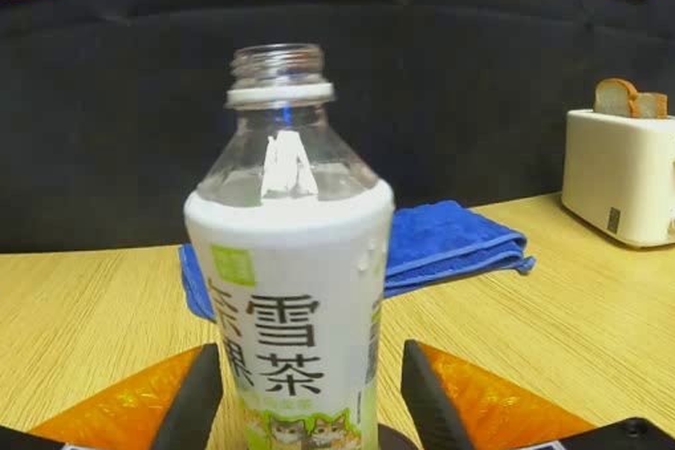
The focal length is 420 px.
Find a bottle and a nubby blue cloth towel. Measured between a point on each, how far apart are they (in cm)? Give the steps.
Bottle: pixel (287, 209), depth ≈ 9.8 cm
Nubby blue cloth towel: pixel (451, 242), depth ≈ 41.7 cm
Difference in the image plane ≈ 16.9 cm
Depth difference = 41.7 - 9.8 = 31.9 cm
Distance = √(difference in the image plane² + depth difference²) = √(16.9² + 31.9²) = 36.1 cm
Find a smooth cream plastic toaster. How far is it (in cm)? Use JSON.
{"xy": [634, 173], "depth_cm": 39.4}
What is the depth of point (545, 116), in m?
0.57
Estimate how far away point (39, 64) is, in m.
0.44
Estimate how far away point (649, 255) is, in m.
0.36
